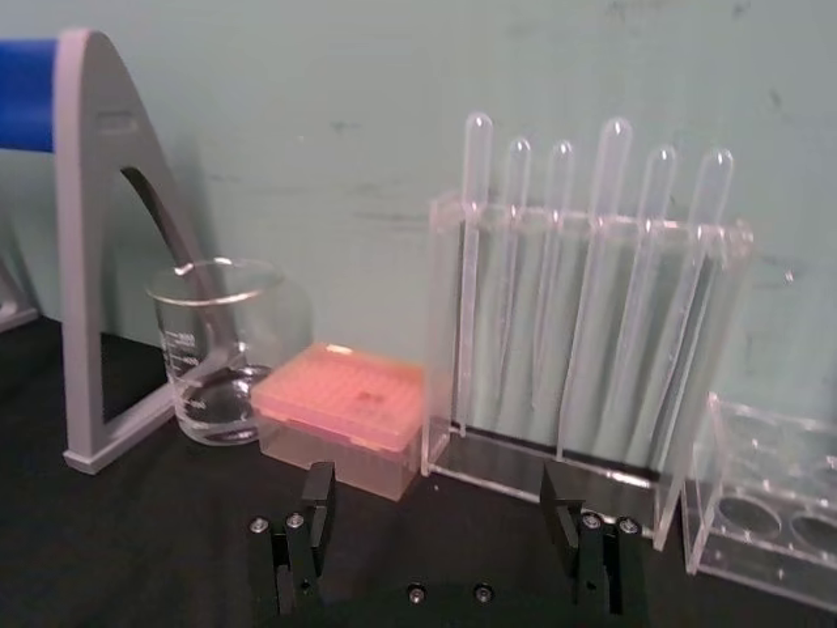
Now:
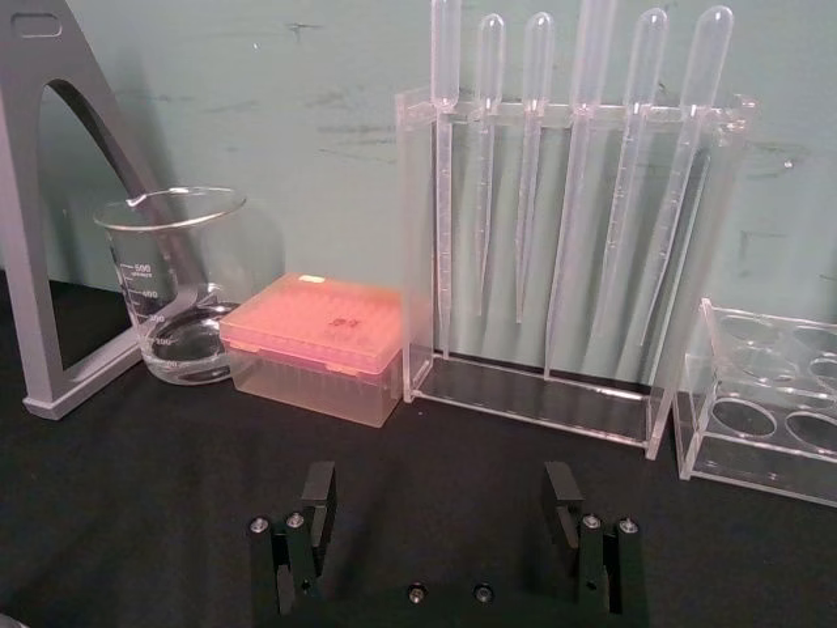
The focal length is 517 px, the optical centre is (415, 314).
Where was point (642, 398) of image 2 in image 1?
[651, 485]
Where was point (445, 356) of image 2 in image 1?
[462, 431]
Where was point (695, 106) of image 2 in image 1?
[701, 228]
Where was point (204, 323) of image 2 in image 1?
[234, 385]
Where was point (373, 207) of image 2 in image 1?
[401, 287]
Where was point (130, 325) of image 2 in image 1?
[166, 382]
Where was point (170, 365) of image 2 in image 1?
[200, 425]
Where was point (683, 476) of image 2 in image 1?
[689, 570]
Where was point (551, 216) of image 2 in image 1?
[567, 308]
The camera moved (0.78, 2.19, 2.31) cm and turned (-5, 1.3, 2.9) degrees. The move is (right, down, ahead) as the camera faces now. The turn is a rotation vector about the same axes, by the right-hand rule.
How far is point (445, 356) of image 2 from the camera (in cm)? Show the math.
In image 1: (462, 431)
Lens distortion: small
With the camera's turn undone = (462, 431) rotated by (5, -1.3, -2.9) degrees = (454, 382)
Shift in y = 382 - 356 = 26 px
Pixels from centre = 382 - 314 = 68 px
Depth = (focal length * move down - pixels from centre * move ahead) / shift = (517 * 2.19 - 68 * 2.31) / 26 = (1132.23 - 157.08) / 26 = 975.15 / 26 = 37.5 cm
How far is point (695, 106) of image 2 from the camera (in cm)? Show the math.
In image 1: (701, 228)
Lens distortion: small
With the camera's turn undone = (701, 228) rotated by (5, -1.3, -2.9) degrees = (685, 168)
Shift in y = 168 - 106 = 62 px
Pixels from centre = 168 - 314 = -146 px
Depth = (focal length * move down - pixels from centre * move ahead) / shift = (517 * 2.19 - (-146) * 2.31) / 62 = (1132.23 - (-337.26)) / 62 = 1469.49 / 62 = 23.7 cm
